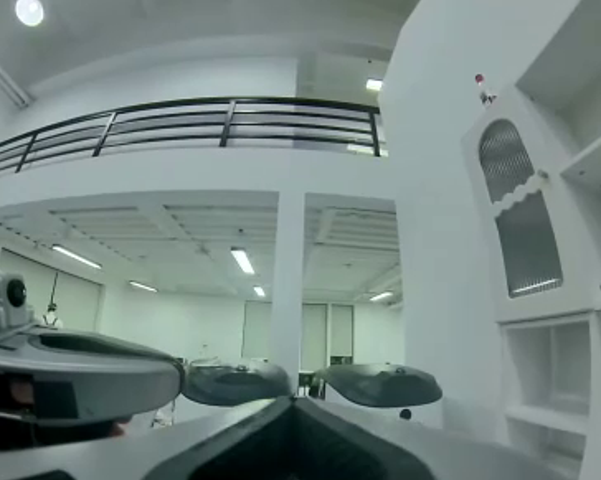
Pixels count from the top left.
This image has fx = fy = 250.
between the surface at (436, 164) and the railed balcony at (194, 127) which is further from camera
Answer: The railed balcony at (194, 127).
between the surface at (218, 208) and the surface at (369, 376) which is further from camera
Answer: The surface at (218, 208).
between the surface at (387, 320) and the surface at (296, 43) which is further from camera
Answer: The surface at (387, 320).
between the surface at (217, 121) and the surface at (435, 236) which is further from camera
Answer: The surface at (217, 121).
